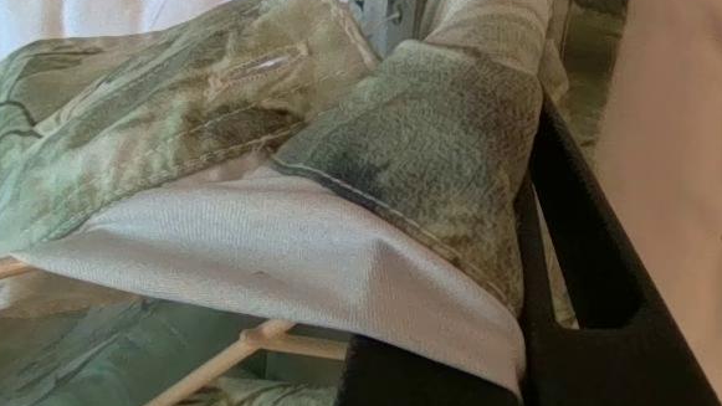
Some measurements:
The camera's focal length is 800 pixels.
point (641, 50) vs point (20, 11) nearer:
point (641, 50)
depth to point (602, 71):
29.9 cm
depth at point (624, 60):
29.7 cm
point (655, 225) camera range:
30.6 cm
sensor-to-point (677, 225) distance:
30.1 cm
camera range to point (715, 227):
29.5 cm
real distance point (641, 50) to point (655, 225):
6.8 cm
